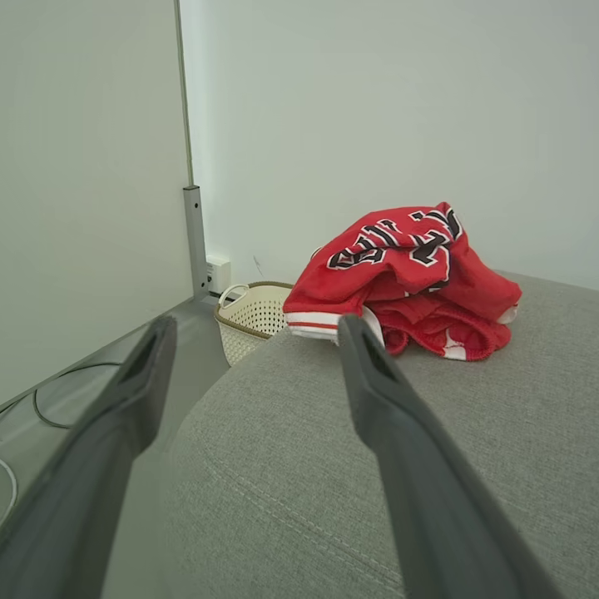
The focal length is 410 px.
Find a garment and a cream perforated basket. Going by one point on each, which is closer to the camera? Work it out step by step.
Garment: pixel (398, 269), depth ~ 30.4 cm
Cream perforated basket: pixel (264, 317), depth ~ 92.7 cm
Compare the depths: 30.4 < 92.7
Closer to the camera: garment
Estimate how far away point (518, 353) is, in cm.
33.6
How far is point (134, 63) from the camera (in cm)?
74.7
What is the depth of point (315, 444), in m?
0.286
